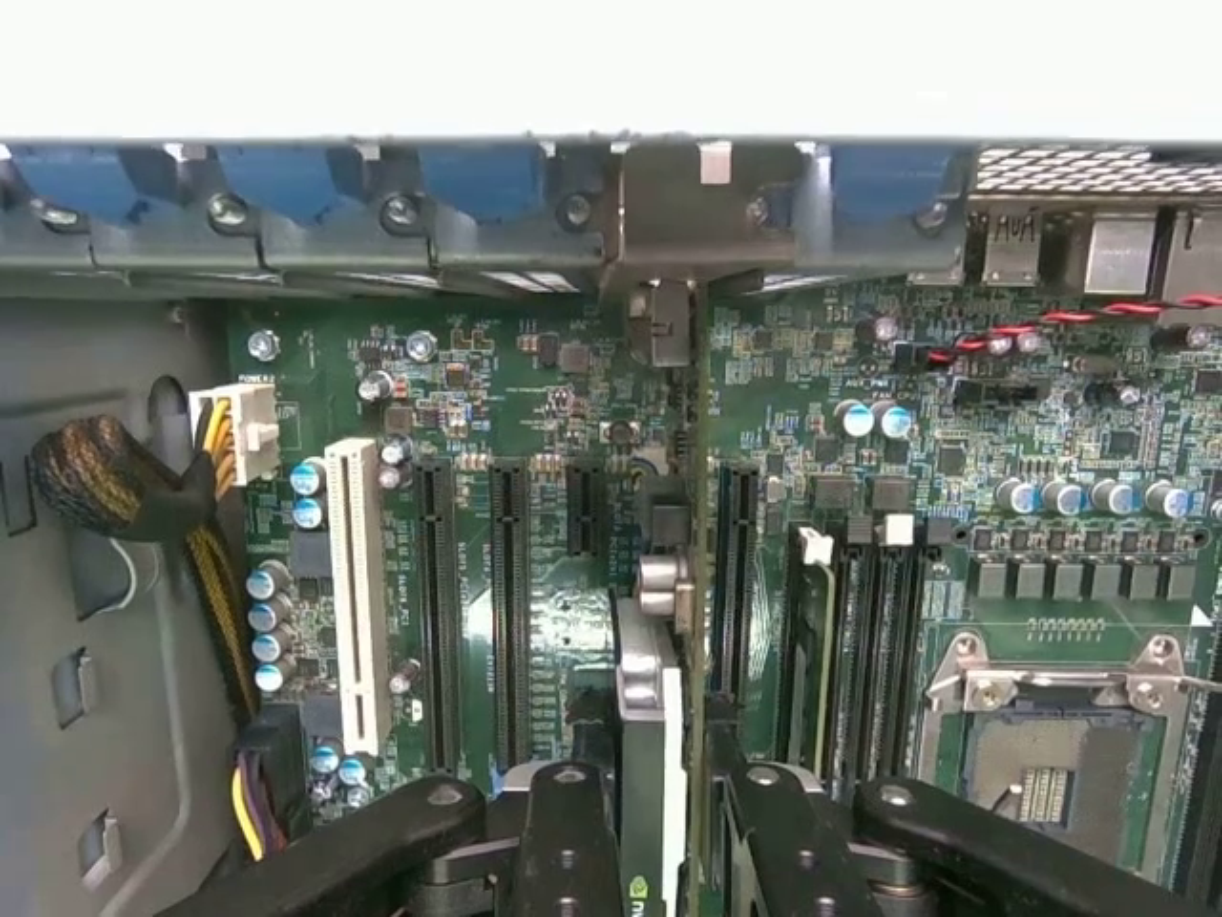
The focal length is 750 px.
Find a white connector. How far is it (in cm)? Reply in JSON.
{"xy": [252, 400], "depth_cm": 18.7}
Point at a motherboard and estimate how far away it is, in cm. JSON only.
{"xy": [961, 497], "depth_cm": 20.5}
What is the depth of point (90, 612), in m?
0.16
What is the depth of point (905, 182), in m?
0.08
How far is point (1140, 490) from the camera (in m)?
0.20
